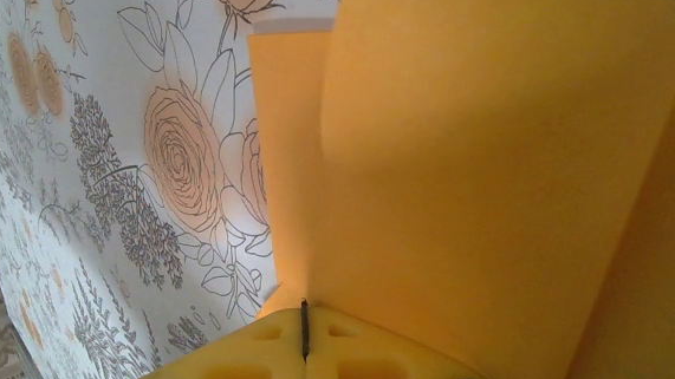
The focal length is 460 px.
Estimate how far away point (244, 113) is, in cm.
9.4
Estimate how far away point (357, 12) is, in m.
0.07
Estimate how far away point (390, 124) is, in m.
0.07
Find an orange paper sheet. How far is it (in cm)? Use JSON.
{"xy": [479, 132], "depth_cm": 5.6}
